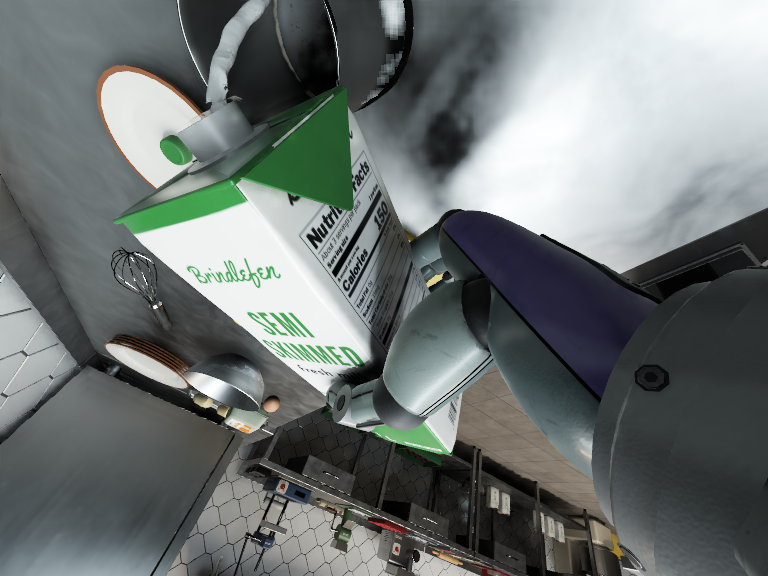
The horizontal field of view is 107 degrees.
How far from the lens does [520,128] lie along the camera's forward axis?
206 mm

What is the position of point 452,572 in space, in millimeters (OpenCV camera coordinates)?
(717, 2977, 3000)

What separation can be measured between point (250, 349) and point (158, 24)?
534 millimetres

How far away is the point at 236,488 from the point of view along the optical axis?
2378 mm

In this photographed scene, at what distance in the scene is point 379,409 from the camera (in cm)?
10.1

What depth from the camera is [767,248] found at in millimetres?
795

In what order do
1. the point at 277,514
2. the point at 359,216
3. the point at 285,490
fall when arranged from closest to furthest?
the point at 359,216
the point at 285,490
the point at 277,514

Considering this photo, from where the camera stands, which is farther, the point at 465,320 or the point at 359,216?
the point at 359,216

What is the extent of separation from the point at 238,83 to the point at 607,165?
0.244 m

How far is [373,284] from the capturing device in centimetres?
11.6

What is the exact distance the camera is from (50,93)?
11.58 inches

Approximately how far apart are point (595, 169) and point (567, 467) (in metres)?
3.622

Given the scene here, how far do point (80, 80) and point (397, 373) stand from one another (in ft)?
1.357

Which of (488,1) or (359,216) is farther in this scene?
(488,1)

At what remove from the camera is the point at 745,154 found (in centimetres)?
18.3

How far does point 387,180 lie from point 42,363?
114.6 centimetres

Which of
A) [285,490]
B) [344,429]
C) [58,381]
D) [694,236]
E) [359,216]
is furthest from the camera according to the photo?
[344,429]

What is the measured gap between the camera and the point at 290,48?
0.621 feet

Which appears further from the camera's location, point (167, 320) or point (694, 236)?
point (167, 320)

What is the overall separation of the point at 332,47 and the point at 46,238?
669mm

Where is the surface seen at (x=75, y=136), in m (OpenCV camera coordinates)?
(-0.351, -0.172, 0.326)

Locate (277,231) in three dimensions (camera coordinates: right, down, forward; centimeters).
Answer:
(-2.9, -1.5, 7.7)

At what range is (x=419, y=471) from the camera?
3326mm
